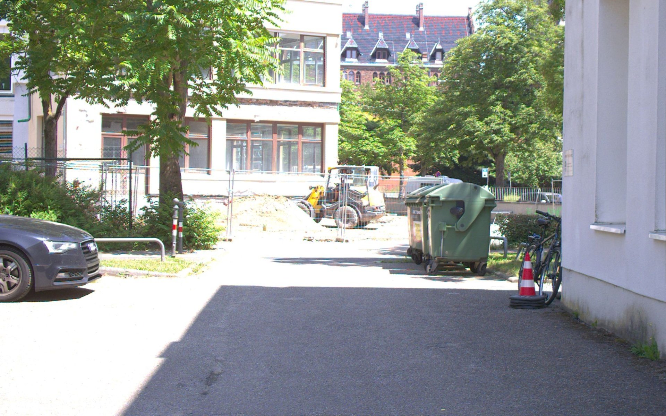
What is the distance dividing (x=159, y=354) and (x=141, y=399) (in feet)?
6.55

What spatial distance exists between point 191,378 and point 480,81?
5812cm

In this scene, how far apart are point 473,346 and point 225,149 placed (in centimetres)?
4376

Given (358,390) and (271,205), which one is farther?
(271,205)

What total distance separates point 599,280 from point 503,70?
54.2 m

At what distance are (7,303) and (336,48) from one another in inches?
1733

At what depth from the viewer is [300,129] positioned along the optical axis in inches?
2389

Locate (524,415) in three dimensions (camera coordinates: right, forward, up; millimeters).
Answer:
(1225, 7518, -1330)

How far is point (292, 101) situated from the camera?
5542 centimetres

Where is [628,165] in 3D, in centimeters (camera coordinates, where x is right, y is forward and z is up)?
(294, 1173, 38)

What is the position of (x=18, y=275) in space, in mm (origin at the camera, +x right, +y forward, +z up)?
(-3573, 13616, -819)

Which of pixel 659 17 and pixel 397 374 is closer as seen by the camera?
pixel 397 374

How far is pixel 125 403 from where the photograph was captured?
801 centimetres

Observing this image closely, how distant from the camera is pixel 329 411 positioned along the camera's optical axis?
7709mm

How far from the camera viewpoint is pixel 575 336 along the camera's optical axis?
1140 cm

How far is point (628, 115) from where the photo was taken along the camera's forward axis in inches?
462

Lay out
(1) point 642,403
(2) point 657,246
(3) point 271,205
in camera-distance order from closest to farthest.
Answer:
(1) point 642,403, (2) point 657,246, (3) point 271,205

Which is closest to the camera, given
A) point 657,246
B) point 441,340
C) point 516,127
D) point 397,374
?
point 397,374

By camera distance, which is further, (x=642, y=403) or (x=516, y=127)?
(x=516, y=127)

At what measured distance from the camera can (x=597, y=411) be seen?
25.4 feet

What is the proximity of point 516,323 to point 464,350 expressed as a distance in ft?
6.85

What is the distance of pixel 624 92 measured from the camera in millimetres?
11743

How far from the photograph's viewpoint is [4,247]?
13.9m
